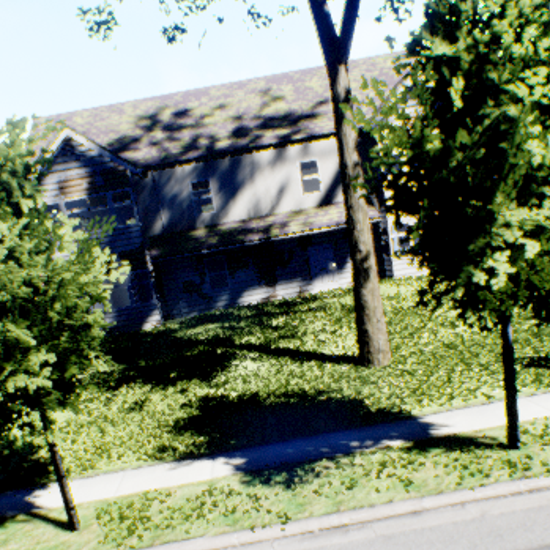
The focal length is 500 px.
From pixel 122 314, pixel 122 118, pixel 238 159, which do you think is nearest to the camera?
pixel 122 314

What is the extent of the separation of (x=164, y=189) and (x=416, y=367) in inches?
605

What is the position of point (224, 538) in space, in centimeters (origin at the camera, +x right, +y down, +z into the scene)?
(-69, 359, 635)

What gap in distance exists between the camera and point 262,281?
2435 centimetres

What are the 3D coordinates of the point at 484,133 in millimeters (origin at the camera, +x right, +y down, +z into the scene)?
(2499, -1633, 6619)

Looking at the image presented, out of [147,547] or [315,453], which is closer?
[147,547]

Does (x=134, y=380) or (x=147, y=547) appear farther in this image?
(x=134, y=380)

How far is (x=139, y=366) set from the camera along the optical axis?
1603cm

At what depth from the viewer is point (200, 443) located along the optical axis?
10.2 meters

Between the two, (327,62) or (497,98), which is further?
(327,62)

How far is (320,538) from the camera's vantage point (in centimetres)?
624

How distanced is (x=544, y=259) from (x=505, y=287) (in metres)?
0.52

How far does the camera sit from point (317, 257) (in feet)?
80.7

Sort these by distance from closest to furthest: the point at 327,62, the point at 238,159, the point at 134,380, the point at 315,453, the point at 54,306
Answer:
the point at 54,306, the point at 315,453, the point at 327,62, the point at 134,380, the point at 238,159

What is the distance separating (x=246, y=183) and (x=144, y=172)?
4.64 meters

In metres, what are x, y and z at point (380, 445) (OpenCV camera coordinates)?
(1.89, 3.06, 8.74)

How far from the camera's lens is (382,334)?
43.5 ft

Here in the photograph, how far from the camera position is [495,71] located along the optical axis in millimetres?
6646

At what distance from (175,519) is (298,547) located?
207 cm

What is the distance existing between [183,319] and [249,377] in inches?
444

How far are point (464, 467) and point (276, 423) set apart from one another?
4.30m

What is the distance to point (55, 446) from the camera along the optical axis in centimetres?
712

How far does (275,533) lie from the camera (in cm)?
637
